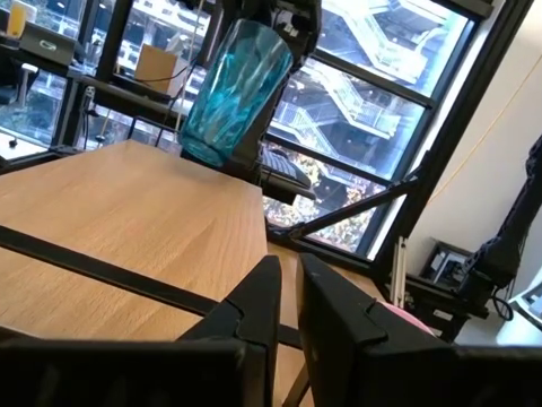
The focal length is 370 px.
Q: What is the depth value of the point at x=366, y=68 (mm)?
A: roughly 3262 millimeters
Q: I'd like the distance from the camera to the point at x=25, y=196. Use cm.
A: roughly 22.2 centimeters
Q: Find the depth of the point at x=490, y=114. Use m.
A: roughly 3.313 meters
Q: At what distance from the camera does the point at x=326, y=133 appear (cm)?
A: roughly 337.1 centimeters
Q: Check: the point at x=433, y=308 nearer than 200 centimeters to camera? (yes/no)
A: yes
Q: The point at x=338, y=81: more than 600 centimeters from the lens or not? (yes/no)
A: no
